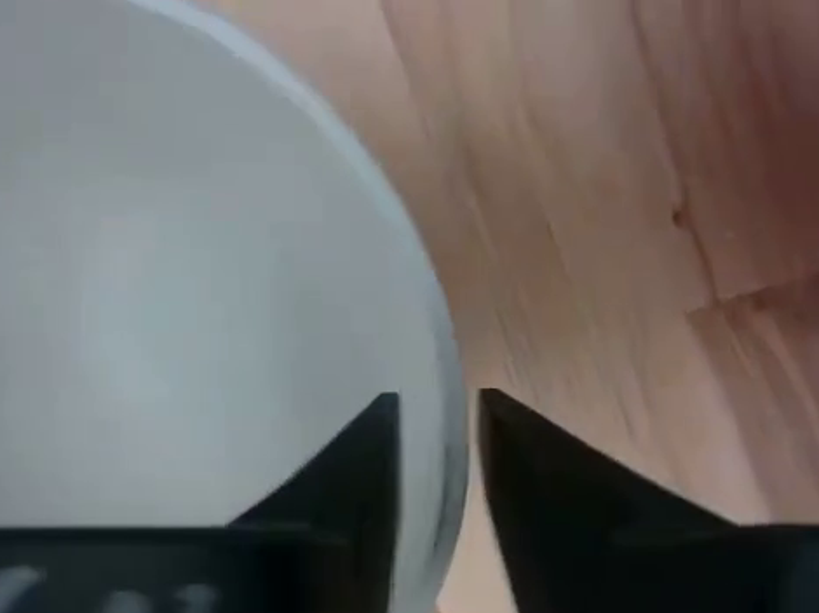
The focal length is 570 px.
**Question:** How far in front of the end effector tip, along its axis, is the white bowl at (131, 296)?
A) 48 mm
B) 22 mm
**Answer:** A)

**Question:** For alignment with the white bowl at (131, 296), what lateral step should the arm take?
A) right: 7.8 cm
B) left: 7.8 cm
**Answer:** B)

